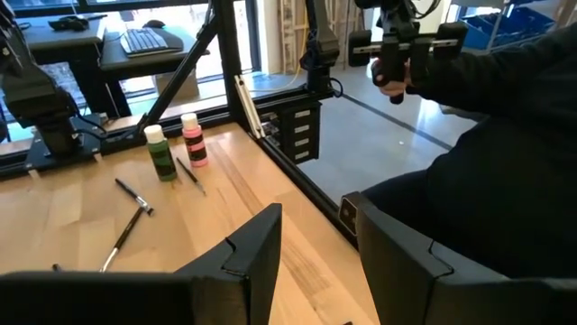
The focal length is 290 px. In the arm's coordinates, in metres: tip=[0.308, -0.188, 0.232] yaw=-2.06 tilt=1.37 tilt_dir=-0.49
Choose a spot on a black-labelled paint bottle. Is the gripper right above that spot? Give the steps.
Black-labelled paint bottle: at (159, 148)
Spot straight below the gripper: below the image
Error right in the image ~ -0.236 m
Error up in the image ~ 0.348 m
Image right, in the arm's axes = (cos(yaw), sin(yaw)) = (cos(-2.06), sin(-2.06)) = (-0.470, -0.883)
Image up, in the arm's axes = (-sin(yaw), cos(yaw)) = (0.883, -0.470)
Move = error right * image right + error up * image up = -0.236 * (-0.470, -0.883) + 0.348 * (0.883, -0.470) = (0.418, 0.045) m
New position = tip + move = (0.308, -0.188) + (0.418, 0.045) = (0.726, -0.143) m
Length of the move = sqrt(0.418**2 + 0.045**2) = 0.420 m
Lined up (within 0.02 m)? 0.420 >= 0.02, so no
